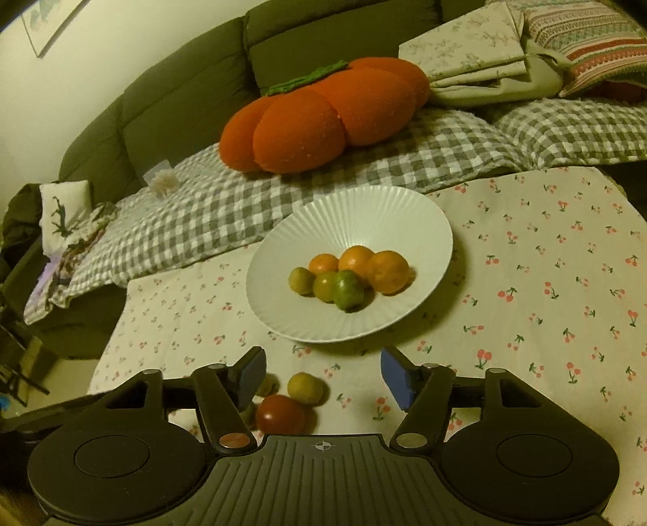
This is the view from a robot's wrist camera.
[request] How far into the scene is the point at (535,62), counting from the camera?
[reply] around 31.8 cm
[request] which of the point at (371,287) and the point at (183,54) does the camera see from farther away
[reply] the point at (183,54)
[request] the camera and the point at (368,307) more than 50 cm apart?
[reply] no
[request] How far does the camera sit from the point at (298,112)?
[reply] around 35.1 cm
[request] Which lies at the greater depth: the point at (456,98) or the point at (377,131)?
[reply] the point at (456,98)
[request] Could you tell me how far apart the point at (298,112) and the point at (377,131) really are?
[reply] around 10.7 cm
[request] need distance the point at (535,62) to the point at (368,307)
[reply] around 51.4 cm
